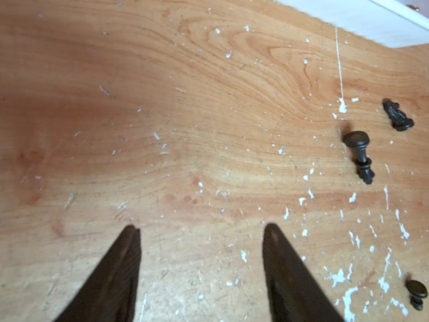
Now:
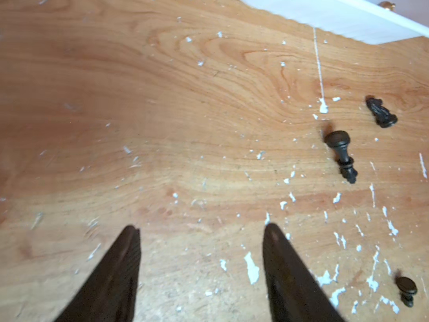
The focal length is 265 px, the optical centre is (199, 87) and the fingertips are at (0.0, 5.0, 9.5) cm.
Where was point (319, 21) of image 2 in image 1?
[343, 21]
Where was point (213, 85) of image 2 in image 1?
[239, 78]
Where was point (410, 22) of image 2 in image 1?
out of view
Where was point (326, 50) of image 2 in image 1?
[347, 51]
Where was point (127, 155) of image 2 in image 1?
[156, 141]
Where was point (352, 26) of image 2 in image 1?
[374, 28]
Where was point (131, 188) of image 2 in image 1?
[159, 174]
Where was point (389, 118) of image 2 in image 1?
[406, 122]
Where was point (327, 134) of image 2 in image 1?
[345, 134]
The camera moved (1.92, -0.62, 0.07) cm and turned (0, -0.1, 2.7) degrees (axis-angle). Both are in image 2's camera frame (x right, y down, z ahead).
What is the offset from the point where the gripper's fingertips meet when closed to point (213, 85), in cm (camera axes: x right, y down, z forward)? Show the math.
Match in image 1: (239, 78)
Lens distortion: small
With the camera's turn undone = (239, 78) rotated by (0, 0.1, -2.7) degrees = (239, 76)
Parallax in x = 239 - 213 = 26 px
Pixels from centre = 239 - 199 = 40 px
Depth = (focal length · move right - pixels from centre · move ahead) / parallax = (265 · 1.92 - 40 · 0.07) / 26 = (508.8 - 2.8) / 26 = 506 / 26 = 19.5 cm
Right of the camera = (x - centre x) · depth / focal length = (213 - 199) · 19.5 / 265 = 1.0 cm
Down from the camera = (y - centre y) · depth / focal length = (85 - 87) · 19.5 / 265 = -0.1 cm
Offset = (right, down, depth) - fingertips = (1.0, -0.1, 19.5) - (0.0, 5.0, 9.5) = (1.0, -5.1, 10.0) cm
Between the fingers? no
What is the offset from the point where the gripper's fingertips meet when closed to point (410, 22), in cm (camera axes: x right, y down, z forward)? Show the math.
Match in image 1: out of view, so can't triangulate
Depth by eye ≈ 20.4 cm
Right of the camera ≈ 16.3 cm
Down from the camera ≈ -4.7 cm
Offset = (right, down, depth) - fingertips = (16.3, -4.7, 20.4) - (0.0, 5.0, 9.5) = (16.3, -9.7, 10.9) cm
Between the fingers? no
